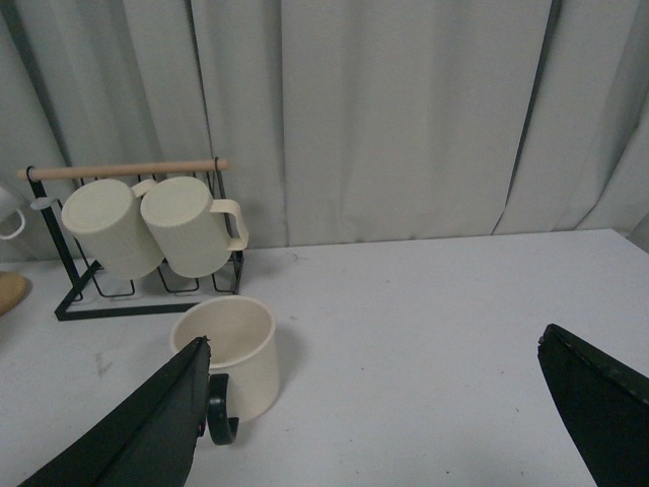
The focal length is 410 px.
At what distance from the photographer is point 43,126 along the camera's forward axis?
1.645 feet

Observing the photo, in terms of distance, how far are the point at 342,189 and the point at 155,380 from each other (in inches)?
20.16

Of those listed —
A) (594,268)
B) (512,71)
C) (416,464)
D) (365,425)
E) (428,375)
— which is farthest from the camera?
(594,268)

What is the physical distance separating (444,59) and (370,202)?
0.211 m

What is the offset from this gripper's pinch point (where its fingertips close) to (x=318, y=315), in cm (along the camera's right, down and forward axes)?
(-1.5, 6.1, 40.8)

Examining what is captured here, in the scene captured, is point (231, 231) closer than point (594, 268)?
Yes

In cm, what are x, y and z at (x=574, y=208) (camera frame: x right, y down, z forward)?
(40.3, -6.4, 64.6)

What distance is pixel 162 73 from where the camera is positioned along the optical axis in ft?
1.520

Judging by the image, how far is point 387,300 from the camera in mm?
530

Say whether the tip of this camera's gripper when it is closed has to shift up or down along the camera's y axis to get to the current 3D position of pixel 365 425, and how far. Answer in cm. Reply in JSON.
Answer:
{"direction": "down", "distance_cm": 14.1}

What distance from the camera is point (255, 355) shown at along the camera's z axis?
33.6 cm

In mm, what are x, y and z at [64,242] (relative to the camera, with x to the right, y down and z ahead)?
(-335, -7, 515)

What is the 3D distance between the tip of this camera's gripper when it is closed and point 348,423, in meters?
0.307

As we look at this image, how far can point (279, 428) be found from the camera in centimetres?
37.1

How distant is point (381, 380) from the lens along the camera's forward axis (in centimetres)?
41.6

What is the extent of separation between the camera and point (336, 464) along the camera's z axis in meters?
0.340

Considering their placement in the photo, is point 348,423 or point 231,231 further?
point 231,231

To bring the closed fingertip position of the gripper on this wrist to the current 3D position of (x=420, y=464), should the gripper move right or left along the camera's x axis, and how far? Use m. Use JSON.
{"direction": "right", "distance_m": 0.073}

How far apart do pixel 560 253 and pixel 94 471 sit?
685 mm

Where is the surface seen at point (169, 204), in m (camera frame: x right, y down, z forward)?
(-0.165, -0.047, 0.428)

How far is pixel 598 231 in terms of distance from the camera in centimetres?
67.4

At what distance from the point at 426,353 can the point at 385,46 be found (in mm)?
357

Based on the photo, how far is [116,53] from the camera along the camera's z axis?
460 mm

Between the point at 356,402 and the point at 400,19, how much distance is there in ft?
1.375

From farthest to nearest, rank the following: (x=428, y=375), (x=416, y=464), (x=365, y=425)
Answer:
(x=428, y=375), (x=365, y=425), (x=416, y=464)

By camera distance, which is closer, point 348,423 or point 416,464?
point 416,464

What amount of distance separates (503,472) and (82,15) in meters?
0.608
